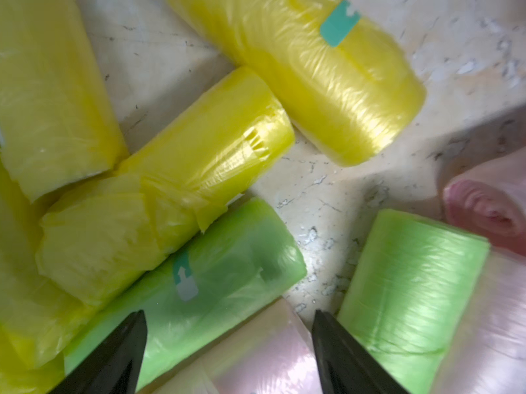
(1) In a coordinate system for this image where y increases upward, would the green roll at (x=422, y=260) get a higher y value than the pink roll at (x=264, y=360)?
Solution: yes
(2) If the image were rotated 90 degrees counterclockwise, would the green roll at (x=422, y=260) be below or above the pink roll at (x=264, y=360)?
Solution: above
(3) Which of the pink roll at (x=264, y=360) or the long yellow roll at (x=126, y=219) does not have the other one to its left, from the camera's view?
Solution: the long yellow roll
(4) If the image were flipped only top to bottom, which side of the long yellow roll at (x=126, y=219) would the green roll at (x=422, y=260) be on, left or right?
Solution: right
